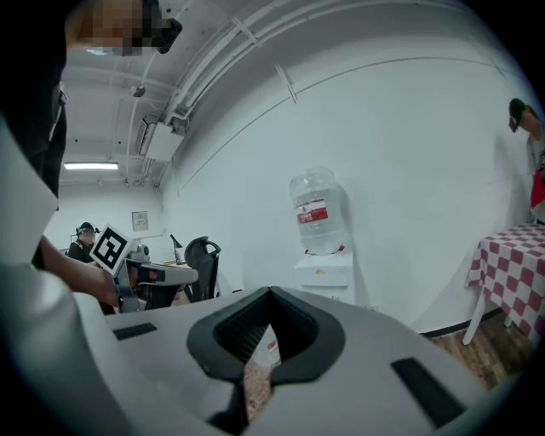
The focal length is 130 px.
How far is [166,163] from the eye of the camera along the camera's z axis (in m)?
2.145

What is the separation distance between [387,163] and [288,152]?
65.5 centimetres

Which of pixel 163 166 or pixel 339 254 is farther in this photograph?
pixel 163 166

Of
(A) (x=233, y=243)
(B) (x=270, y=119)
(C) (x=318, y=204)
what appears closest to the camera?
(C) (x=318, y=204)

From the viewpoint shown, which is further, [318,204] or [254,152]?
[254,152]

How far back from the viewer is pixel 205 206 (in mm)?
1499

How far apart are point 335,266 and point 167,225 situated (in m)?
3.371

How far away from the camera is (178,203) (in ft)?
6.566

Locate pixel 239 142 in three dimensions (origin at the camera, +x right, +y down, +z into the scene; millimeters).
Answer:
(-329, -768, 1133)

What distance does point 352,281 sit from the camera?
486mm

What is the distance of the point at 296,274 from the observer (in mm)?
631

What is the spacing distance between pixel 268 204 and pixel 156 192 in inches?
137.76

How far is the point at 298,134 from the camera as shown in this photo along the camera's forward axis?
2.716ft

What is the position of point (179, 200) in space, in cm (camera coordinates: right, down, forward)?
(-166.2, -35.6, 197.2)

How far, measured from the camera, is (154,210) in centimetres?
260.0

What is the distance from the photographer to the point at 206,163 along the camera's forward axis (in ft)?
4.777

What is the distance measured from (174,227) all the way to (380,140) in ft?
10.379

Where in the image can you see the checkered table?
[512,264]
